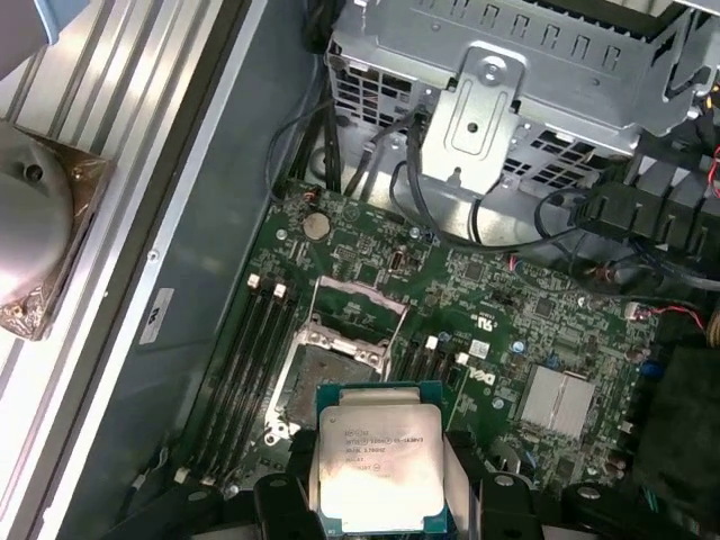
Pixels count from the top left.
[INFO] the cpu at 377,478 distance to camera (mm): 153
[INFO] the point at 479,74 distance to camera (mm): 262
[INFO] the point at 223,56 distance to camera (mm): 195
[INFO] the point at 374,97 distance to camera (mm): 306
